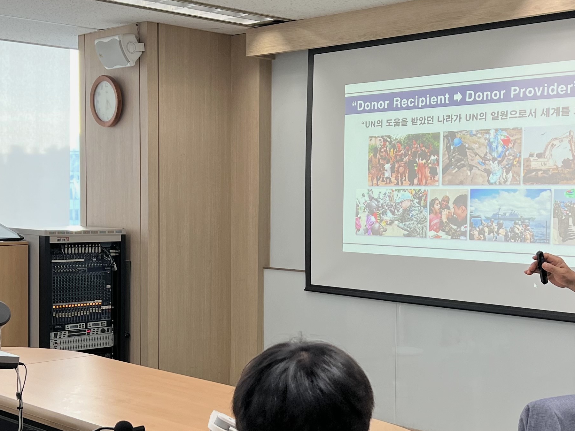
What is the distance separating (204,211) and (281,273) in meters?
0.73

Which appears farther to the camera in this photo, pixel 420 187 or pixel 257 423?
pixel 420 187

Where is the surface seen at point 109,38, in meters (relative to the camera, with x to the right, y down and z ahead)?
(-1.25, -1.23, 6.26)

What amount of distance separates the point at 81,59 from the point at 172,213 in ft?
4.65

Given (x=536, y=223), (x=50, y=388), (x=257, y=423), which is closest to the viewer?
(x=257, y=423)

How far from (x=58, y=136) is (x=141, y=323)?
199 centimetres

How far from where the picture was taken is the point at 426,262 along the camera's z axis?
555 cm

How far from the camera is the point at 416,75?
5575 mm

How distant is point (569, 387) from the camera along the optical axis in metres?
4.90

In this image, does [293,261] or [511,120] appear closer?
[511,120]

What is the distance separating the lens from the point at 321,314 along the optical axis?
20.1 feet

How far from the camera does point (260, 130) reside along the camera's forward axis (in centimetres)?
645

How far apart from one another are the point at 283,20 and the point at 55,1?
153 cm

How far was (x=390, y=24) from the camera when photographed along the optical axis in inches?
220

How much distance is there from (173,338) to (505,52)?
2.93 meters

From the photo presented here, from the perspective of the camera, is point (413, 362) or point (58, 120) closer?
point (413, 362)

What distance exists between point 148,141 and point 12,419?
310 cm

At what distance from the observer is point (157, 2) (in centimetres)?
552

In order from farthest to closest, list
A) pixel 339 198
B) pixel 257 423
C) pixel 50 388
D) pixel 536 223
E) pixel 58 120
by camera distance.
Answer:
pixel 58 120, pixel 339 198, pixel 536 223, pixel 50 388, pixel 257 423

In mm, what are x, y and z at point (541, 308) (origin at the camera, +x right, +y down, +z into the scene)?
(1397, 519, 5010)

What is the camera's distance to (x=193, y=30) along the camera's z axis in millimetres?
6418

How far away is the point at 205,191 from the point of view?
21.3 feet

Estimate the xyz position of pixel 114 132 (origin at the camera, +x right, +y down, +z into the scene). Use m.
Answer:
(-1.26, -0.60, 6.42)
